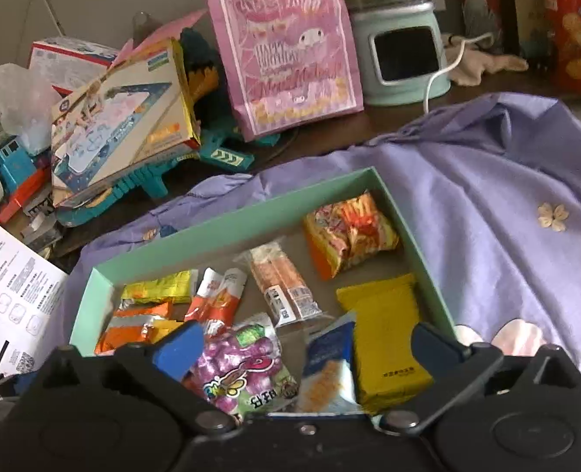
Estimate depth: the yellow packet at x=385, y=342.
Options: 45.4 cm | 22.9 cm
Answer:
22.9 cm
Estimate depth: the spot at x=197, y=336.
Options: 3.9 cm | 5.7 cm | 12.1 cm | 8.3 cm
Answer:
12.1 cm
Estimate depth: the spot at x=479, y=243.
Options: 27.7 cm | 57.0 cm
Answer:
27.7 cm
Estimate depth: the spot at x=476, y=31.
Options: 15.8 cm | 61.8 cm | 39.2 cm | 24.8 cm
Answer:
61.8 cm
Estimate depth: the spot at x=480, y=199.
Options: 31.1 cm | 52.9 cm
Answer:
31.1 cm
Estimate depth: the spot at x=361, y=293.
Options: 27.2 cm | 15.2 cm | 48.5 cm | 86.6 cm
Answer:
27.2 cm
